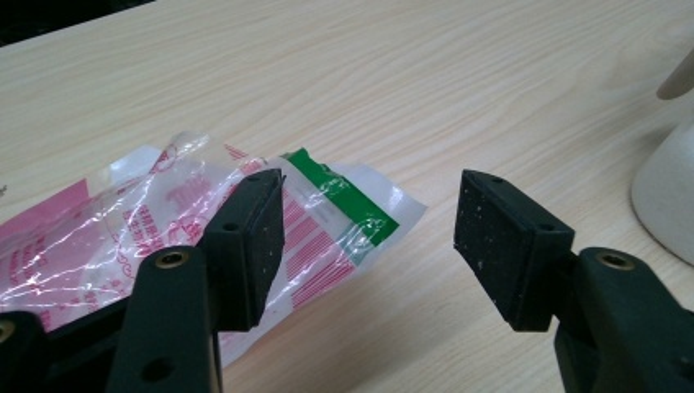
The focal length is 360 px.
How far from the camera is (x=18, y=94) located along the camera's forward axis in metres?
0.295

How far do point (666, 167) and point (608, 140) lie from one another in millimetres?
54

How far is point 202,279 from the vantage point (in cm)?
6.5

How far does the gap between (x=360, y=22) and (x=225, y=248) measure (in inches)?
11.82

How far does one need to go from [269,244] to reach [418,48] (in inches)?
9.88

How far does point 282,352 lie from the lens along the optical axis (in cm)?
15.8

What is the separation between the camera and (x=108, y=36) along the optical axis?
34.1cm

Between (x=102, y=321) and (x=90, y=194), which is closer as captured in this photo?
(x=102, y=321)

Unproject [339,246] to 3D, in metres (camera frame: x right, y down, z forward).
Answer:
(-0.003, 0.018, 0.131)

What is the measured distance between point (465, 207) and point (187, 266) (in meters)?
0.074

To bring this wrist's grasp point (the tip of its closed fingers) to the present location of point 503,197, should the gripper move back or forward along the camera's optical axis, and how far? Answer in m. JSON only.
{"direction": "back", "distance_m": 0.024}

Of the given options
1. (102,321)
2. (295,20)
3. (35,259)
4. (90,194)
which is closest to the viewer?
(102,321)

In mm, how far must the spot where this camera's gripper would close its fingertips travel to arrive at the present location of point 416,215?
24

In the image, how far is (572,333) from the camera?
71mm

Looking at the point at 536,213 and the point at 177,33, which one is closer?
the point at 536,213

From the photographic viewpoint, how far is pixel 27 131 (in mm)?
264

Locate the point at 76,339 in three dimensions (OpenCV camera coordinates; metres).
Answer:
(-0.049, 0.026, 0.064)

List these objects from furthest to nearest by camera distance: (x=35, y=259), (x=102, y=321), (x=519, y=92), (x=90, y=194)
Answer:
(x=519, y=92), (x=90, y=194), (x=35, y=259), (x=102, y=321)

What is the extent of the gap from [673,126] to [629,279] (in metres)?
0.223

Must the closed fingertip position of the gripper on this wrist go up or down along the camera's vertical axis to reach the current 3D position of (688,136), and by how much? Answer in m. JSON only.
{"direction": "up", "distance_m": 0.029}

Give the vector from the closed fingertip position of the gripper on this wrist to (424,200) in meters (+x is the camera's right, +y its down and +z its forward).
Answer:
(0.034, 0.000, 0.089)

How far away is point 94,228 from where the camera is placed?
6.09 inches

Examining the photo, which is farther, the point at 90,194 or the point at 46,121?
the point at 46,121

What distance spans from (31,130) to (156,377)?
12.18 inches

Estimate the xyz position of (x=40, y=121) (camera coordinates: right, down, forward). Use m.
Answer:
(-0.235, -0.057, 0.270)

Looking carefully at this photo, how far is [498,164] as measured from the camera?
0.211 m

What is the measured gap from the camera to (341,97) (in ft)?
0.848
